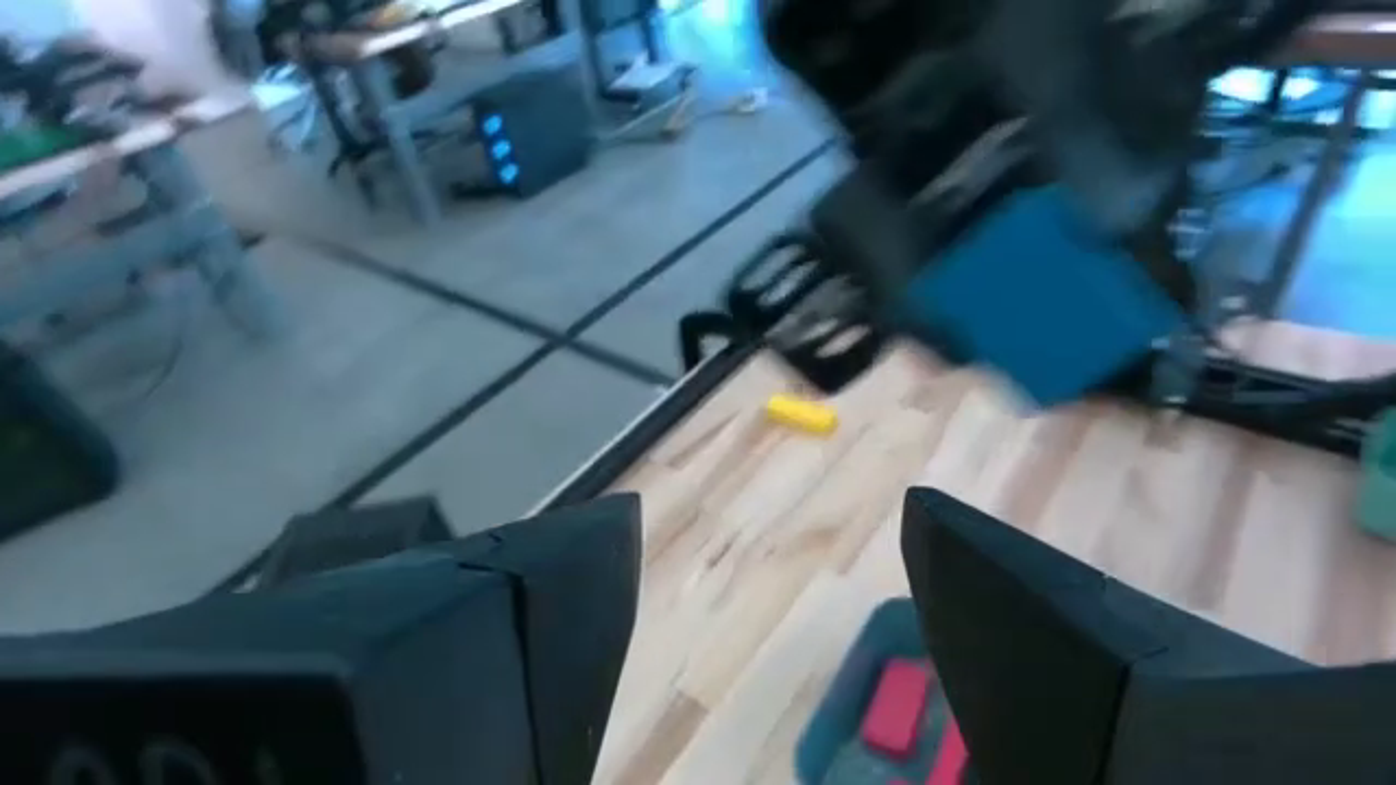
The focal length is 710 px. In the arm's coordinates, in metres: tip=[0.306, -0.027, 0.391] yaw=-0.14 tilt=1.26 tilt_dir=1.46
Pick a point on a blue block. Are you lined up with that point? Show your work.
Blue block: at (1037, 295)
Going straight down, the gripper lands: below the image
Gap right in the image ≈ 0.055 m
Gap up in the image ≈ 0.045 m
Image right, in the arm's axes = (cos(yaw), sin(yaw)) = (cos(-0.14), sin(-0.14)) = (0.990, -0.140)
Image up, in the arm's axes = (-sin(yaw), cos(yaw)) = (0.140, 0.990)
Move = gap right × image right + gap up × image up = 0.055 × (0.990, -0.140) + 0.045 × (0.140, 0.990) = (0.061, 0.037) m
Target = tip + move = (0.306, -0.027) + (0.061, 0.037) = (0.367, 0.010) m
Length of the move = √(0.061² + 0.037²) = 0.071 m
Lined up (within 0.02 m)? 0.071 ≥ 0.02, so no
